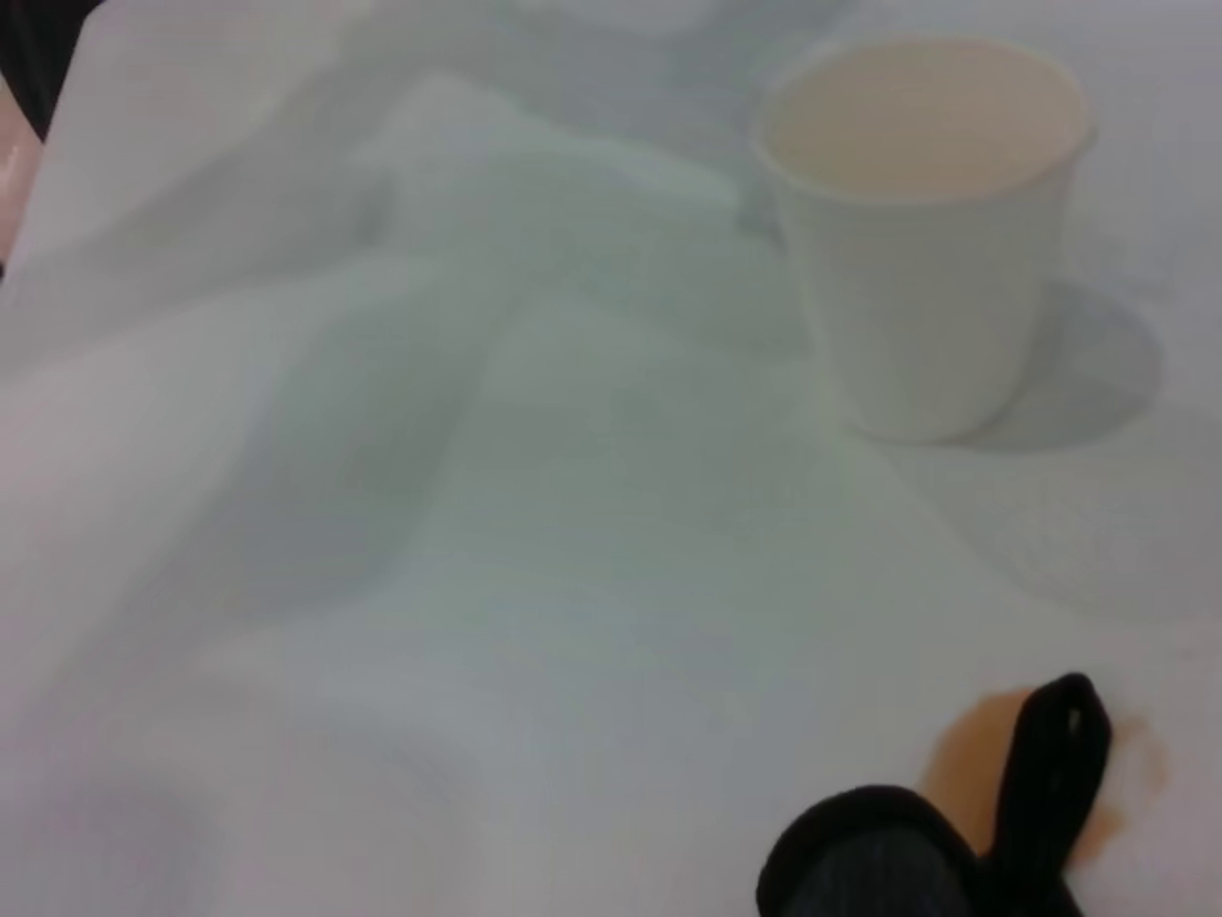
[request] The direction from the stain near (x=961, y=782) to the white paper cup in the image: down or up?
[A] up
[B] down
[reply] [A] up
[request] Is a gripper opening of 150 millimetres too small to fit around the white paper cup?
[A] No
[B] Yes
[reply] [A] No
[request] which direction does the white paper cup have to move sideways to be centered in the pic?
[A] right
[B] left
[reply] [B] left
